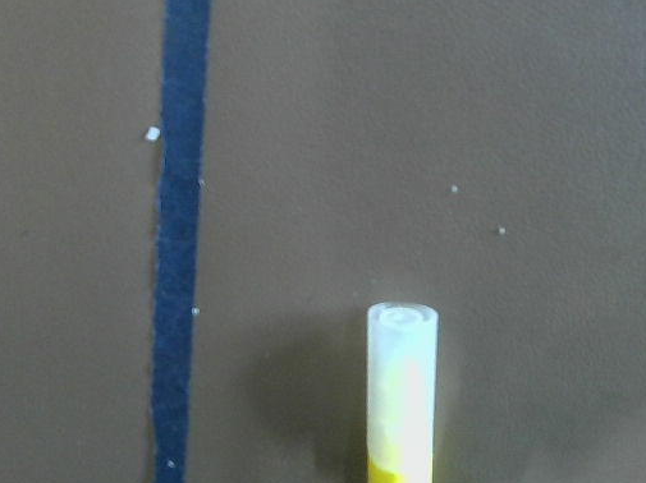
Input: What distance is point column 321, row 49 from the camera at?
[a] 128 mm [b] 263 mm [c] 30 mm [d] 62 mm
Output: [a] 128 mm
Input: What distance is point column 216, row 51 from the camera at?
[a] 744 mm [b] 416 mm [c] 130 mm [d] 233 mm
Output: [c] 130 mm
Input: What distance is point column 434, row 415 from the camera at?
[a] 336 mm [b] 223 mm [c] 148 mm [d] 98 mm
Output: [c] 148 mm
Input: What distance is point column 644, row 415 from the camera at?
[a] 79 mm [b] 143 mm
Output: [b] 143 mm
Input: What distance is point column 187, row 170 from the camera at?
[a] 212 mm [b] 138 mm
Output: [b] 138 mm
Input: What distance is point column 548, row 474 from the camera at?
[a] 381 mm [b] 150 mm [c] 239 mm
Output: [b] 150 mm
